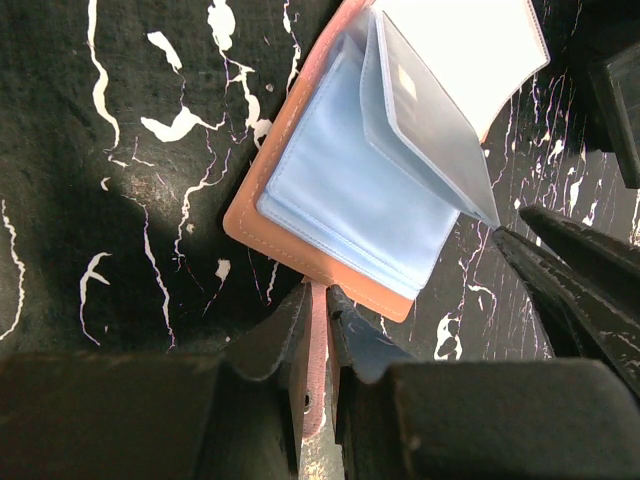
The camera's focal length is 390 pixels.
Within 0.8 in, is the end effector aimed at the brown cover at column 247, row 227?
no
